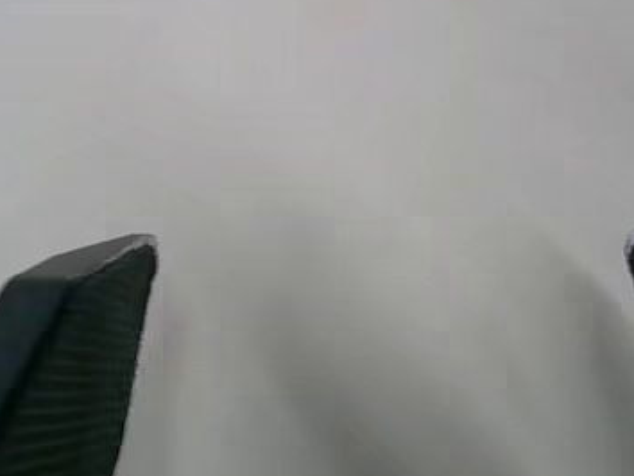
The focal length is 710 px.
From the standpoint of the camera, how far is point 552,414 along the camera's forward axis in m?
0.112

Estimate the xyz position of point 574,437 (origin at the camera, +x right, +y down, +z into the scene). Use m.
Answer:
(0.039, 0.031, 0.109)

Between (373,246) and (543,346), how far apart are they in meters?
0.034

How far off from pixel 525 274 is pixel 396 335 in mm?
25

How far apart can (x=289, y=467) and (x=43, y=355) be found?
0.191 ft

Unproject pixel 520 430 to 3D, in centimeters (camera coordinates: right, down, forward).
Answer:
(3.2, 3.0, 11.2)

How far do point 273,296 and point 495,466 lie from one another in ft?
0.151

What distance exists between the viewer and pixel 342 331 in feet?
0.403

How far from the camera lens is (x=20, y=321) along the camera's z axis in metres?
0.068

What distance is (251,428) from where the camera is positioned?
0.115 meters

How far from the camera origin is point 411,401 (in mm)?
117

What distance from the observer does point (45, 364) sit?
0.211 feet

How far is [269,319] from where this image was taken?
0.124 meters

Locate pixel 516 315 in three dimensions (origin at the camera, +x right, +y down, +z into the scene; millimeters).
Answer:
(34, 13, 120)

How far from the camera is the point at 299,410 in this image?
0.384ft

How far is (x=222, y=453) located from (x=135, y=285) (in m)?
0.034

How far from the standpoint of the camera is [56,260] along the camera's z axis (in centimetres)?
8.8
